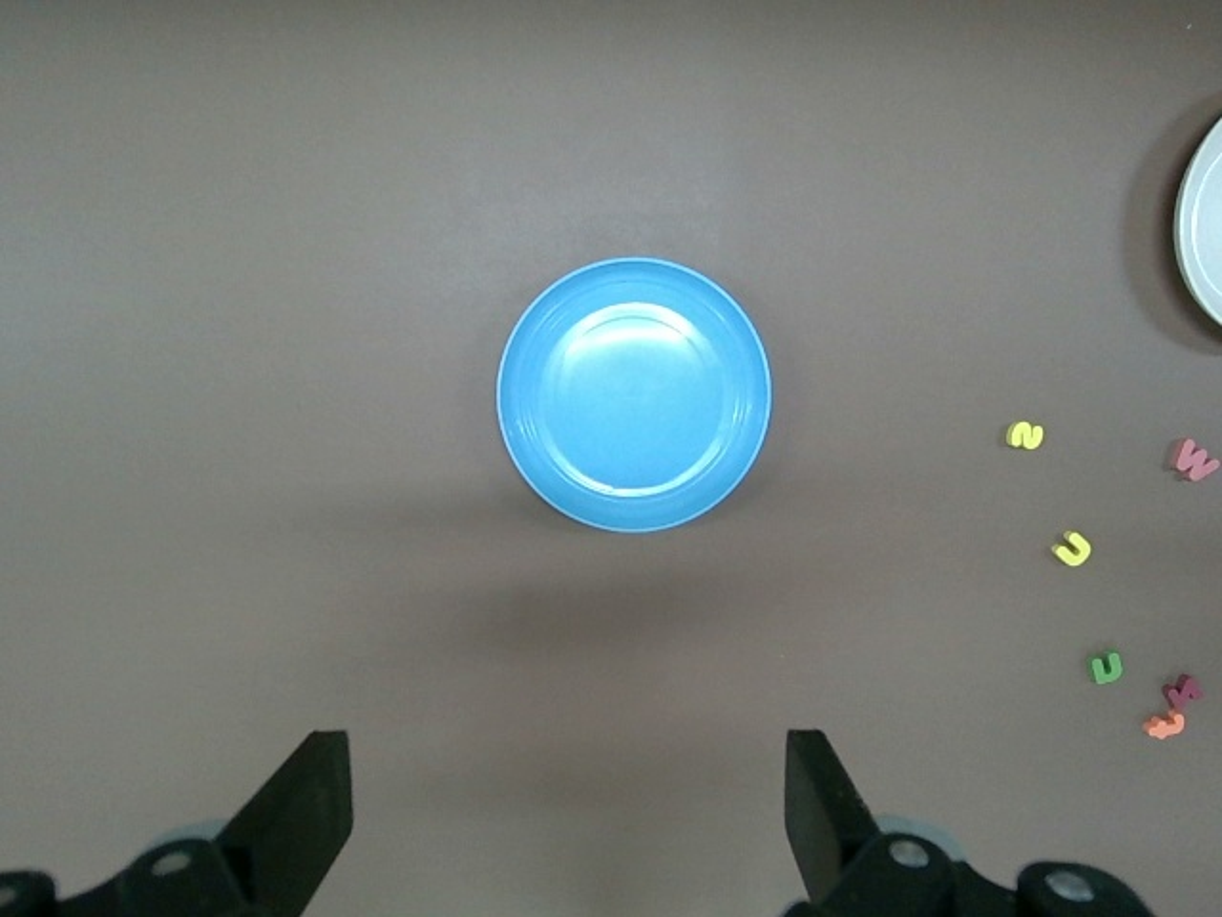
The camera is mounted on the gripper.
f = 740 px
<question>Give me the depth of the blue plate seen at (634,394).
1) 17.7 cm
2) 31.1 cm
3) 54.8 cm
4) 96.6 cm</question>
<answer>3</answer>
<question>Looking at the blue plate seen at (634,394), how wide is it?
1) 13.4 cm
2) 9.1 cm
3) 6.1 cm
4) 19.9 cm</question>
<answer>4</answer>
